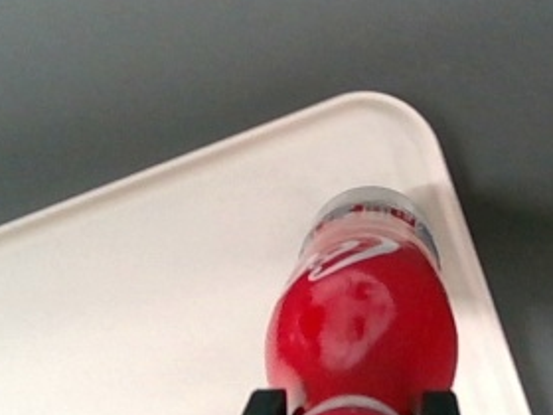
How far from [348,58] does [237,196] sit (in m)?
0.081

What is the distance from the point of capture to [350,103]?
0.333 meters

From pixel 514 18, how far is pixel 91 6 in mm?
199

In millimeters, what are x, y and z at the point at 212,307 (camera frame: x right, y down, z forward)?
(-28, 46, 362)

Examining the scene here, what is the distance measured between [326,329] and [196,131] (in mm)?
213

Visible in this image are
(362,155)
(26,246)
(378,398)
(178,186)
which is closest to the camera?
(378,398)

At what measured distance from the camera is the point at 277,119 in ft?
1.140

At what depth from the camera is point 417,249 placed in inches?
7.64

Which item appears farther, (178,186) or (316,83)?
(178,186)

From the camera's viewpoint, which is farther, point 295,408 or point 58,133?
point 58,133

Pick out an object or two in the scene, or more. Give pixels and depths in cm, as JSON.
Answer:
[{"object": "red bottle", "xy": [354, 319], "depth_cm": 16.2}]

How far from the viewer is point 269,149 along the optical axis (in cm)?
34.9

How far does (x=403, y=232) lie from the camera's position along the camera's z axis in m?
0.207

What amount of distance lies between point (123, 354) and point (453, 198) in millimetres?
174

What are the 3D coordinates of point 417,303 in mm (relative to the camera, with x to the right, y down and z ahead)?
(32, 22, 170)

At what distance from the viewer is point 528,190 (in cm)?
31.2

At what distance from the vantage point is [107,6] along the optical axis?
372 millimetres

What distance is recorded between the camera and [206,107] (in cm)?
35.8
